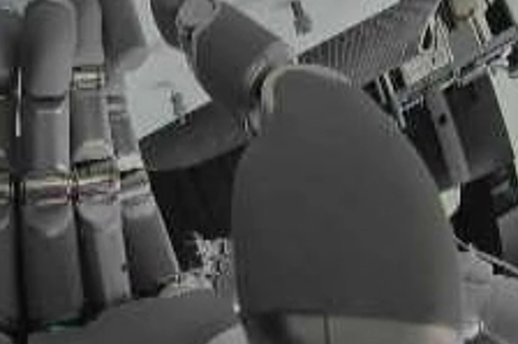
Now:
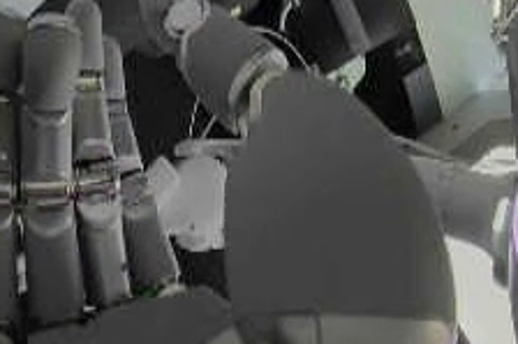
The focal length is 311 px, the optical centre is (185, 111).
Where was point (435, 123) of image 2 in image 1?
out of view
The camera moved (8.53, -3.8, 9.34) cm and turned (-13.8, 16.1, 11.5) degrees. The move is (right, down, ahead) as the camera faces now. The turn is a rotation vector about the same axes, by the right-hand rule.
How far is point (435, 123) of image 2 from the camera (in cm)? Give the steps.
Same point in image 1: out of view, so can't triangulate
Depth by eye ≈ 264.6 cm
